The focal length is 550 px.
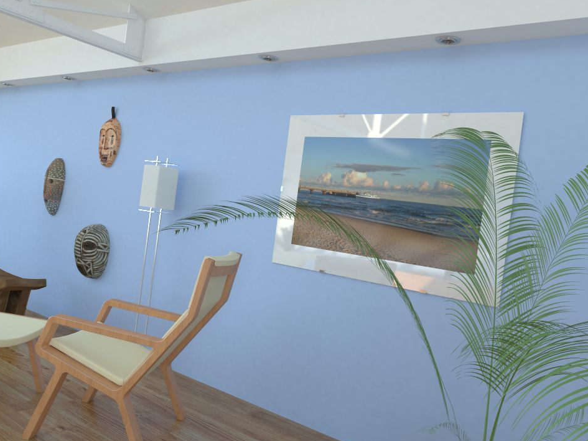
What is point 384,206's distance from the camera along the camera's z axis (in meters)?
3.04

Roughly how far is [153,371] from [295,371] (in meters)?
1.17

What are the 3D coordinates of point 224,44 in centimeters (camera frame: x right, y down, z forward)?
(-46, -116, 363)

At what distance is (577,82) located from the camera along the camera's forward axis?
2.50 m

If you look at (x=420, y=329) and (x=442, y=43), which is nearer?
(x=420, y=329)

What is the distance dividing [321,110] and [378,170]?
57cm

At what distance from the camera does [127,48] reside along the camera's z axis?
13.3 feet

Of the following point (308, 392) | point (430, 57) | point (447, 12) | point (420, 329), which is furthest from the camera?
point (308, 392)

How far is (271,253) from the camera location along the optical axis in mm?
3516

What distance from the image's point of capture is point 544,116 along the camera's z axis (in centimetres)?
257

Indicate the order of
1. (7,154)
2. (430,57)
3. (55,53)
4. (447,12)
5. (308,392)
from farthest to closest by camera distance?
(7,154), (55,53), (308,392), (430,57), (447,12)

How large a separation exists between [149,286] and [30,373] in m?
1.02

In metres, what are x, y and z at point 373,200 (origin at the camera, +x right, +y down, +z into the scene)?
(0.44, -0.11, 3.09)

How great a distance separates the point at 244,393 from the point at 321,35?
2.27 m

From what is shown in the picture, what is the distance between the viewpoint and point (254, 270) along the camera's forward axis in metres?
3.59

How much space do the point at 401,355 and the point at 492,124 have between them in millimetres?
1272

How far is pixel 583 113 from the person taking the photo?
2474 millimetres

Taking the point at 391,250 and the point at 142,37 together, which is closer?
the point at 391,250

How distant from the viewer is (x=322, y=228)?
3280 millimetres

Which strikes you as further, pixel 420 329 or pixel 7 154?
pixel 7 154

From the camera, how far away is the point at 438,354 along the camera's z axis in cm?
280

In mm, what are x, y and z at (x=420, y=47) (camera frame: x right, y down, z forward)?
(680, -926, 2952)

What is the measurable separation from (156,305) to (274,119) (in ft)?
5.53
